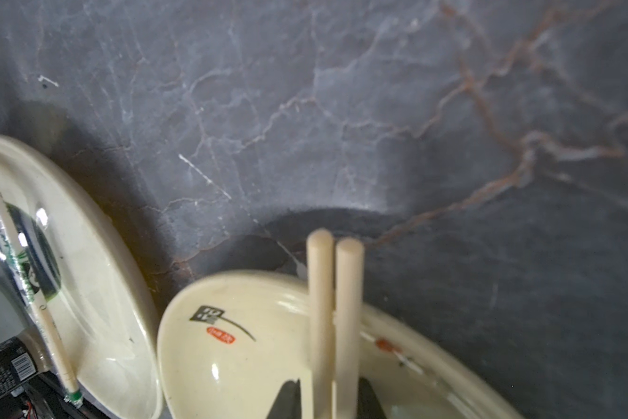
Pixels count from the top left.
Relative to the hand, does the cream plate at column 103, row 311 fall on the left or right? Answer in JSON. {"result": "left"}
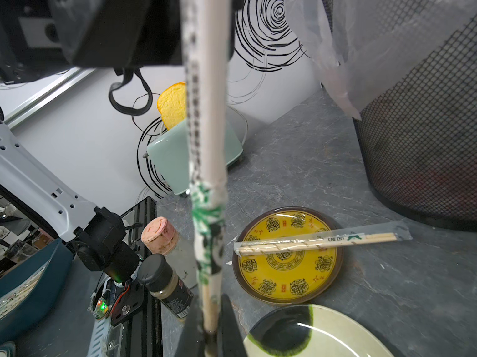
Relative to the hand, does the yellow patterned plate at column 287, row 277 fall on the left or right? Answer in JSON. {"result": "right"}
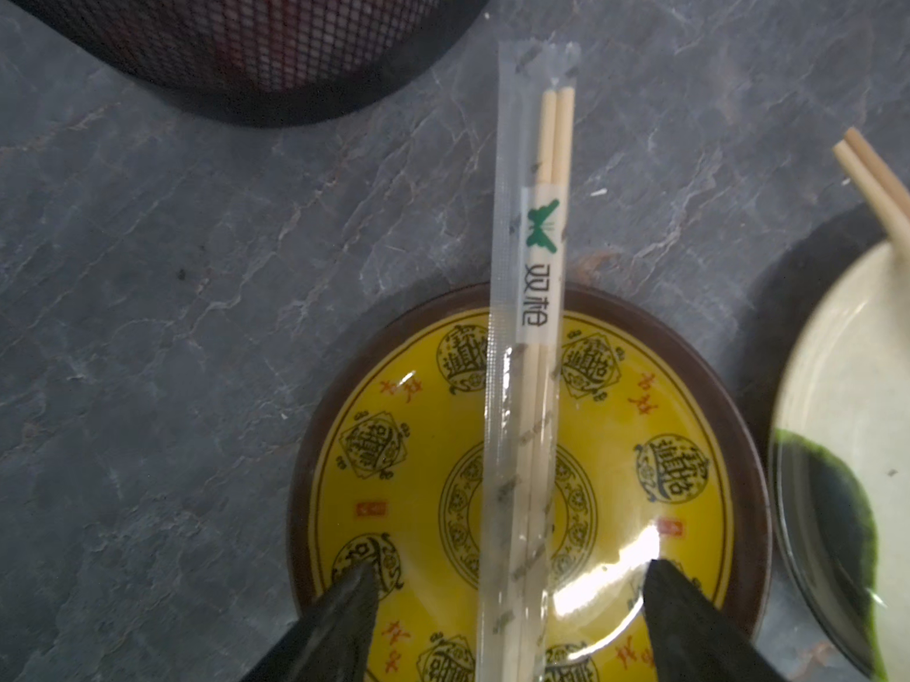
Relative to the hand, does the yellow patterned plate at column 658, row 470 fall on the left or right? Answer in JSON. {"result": "right"}
